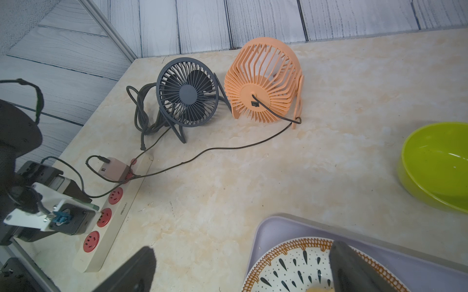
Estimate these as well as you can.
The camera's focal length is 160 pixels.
forward distance from the jaw tips along the gripper's pointing direction to the orange fan near (263,81) (meters) = 0.259
the dark blue fan near (187,93) horizontal offset from tool tip (meters; use signs: + is left) = 0.103
the orange fan near (263,81) left/right from fingers (meters; use signs: + is left) = -0.050
the dark blue fan near (187,93) depth value (meters) = 0.351
Wrist camera up/down from the tool axis toward the orange fan near (263,81) = up
